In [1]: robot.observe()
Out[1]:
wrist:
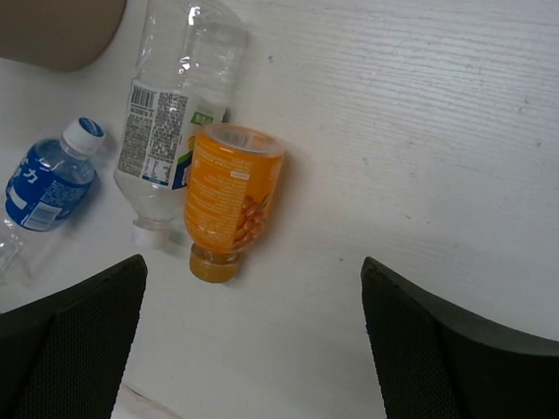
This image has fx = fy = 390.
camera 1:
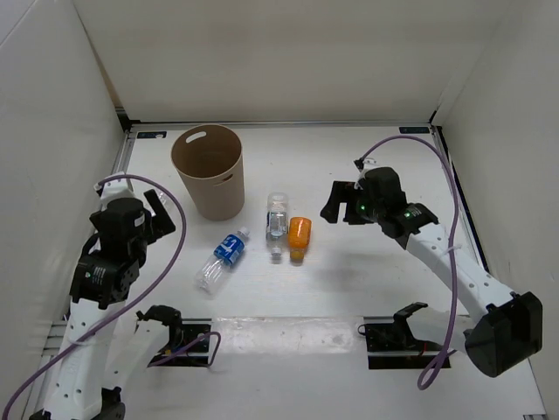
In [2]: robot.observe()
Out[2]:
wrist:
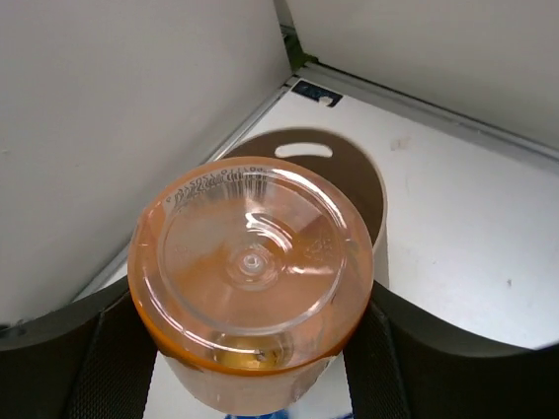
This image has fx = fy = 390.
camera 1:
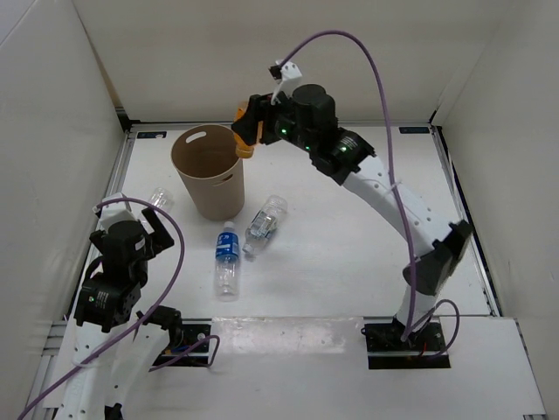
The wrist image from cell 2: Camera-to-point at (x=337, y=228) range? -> I'd estimate 10.9 centimetres.
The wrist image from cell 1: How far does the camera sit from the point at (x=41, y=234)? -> I'd estimate 42.7 centimetres.
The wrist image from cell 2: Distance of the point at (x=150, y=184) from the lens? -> 75.0 centimetres or so.
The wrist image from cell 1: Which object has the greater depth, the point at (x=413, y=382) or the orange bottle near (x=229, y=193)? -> That would be the orange bottle near (x=229, y=193).
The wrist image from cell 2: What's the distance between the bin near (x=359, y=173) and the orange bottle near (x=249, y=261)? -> Just about 28.2 centimetres.
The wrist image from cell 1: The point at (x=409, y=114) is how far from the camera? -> About 27.5 centimetres.
